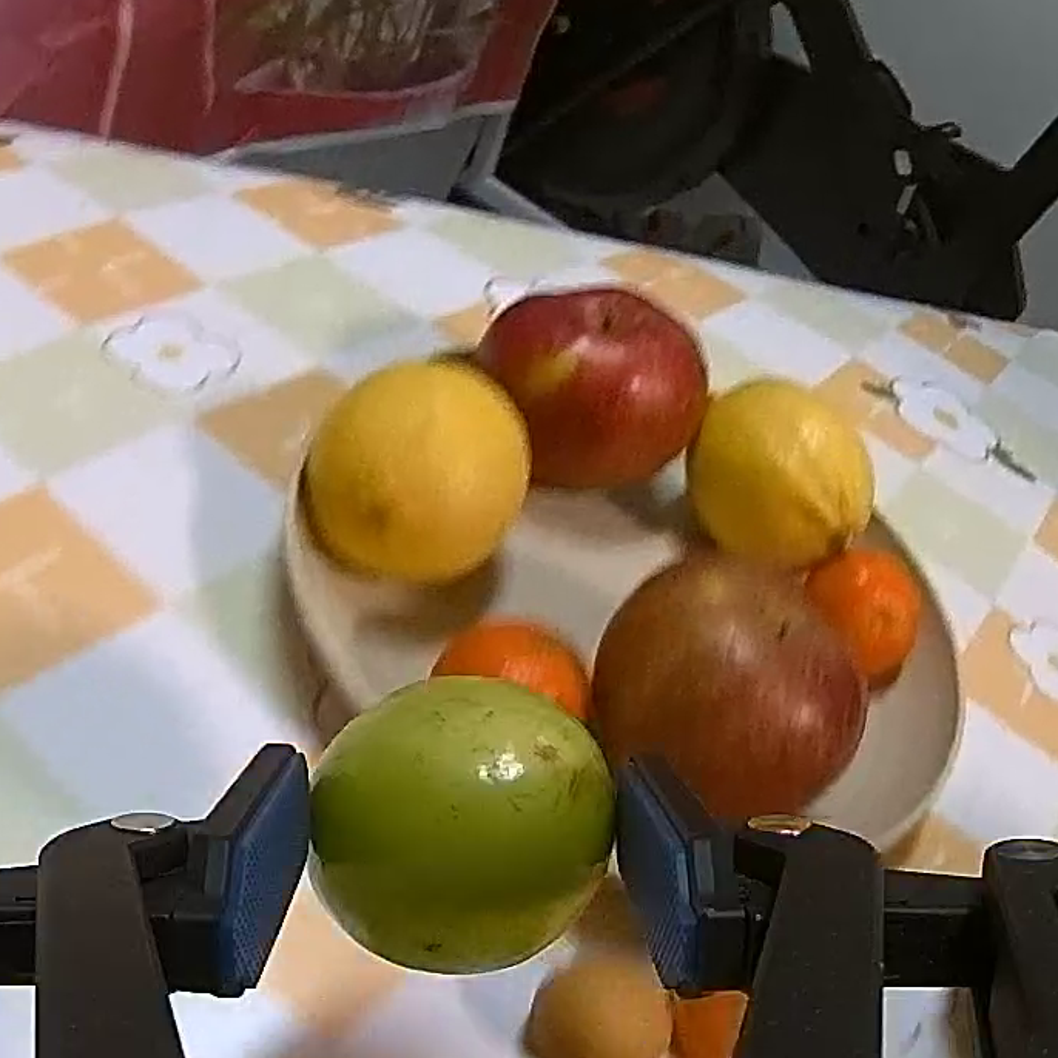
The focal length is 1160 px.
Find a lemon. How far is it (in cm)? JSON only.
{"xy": [415, 478], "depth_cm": 27.9}
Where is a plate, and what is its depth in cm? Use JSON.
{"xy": [577, 548], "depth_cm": 33.9}
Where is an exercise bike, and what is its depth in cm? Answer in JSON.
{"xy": [654, 88], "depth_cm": 133.9}
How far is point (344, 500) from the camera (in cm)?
28.2
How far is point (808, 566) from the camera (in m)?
0.323
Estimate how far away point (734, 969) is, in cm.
10.3
